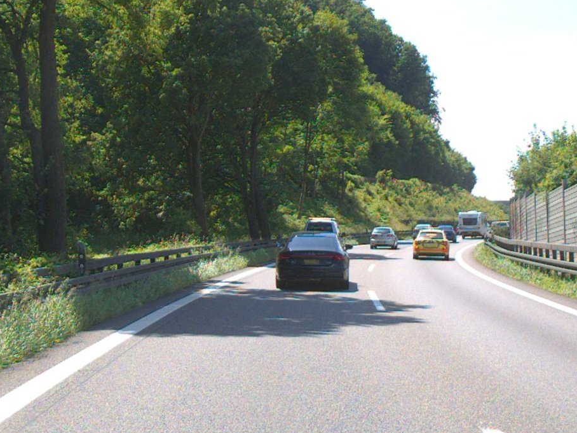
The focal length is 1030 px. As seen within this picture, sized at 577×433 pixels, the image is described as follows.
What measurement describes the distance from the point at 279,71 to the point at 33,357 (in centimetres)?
4477

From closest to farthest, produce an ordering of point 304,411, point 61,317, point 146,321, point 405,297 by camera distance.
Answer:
1. point 304,411
2. point 61,317
3. point 146,321
4. point 405,297

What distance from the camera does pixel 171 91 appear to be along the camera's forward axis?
4446cm

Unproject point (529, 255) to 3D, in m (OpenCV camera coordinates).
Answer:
(8.14, 1.24, 34.88)

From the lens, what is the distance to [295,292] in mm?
24366

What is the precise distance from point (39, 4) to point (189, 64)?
19276 mm

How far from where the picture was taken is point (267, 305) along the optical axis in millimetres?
20342

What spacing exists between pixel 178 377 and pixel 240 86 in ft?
125

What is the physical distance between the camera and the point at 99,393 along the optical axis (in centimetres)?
953

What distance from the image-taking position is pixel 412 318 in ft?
59.2

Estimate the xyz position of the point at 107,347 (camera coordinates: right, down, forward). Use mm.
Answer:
(-2283, 1577, 12919)

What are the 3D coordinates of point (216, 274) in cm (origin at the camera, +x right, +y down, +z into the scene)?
(-223, 172, 3168)

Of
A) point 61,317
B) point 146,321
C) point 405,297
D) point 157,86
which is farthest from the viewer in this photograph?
point 157,86

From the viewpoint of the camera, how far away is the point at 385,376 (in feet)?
35.3

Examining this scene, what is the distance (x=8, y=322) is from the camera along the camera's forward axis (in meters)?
12.3

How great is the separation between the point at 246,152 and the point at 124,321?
4190 centimetres

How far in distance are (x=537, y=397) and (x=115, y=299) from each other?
9.58m

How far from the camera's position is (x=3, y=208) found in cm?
2171

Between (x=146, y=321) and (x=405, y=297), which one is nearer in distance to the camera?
(x=146, y=321)

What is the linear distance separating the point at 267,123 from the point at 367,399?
56.8 metres

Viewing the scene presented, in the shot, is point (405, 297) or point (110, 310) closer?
point (110, 310)

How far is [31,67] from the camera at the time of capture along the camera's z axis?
2697cm

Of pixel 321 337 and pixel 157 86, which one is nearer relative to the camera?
pixel 321 337
